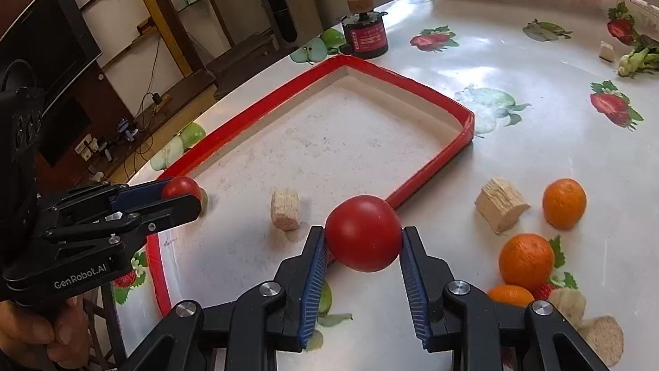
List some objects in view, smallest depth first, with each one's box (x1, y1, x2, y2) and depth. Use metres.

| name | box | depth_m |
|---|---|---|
| orange fruit | [487, 284, 534, 307] | 0.126 |
| orange fruit | [499, 234, 555, 290] | 0.137 |
| orange fruit | [542, 179, 587, 229] | 0.156 |
| wooden block | [475, 178, 530, 234] | 0.172 |
| green vegetable | [317, 281, 332, 317] | 0.179 |
| wooden block | [271, 188, 300, 231] | 0.211 |
| red-rimmed white tray | [147, 55, 474, 314] | 0.291 |

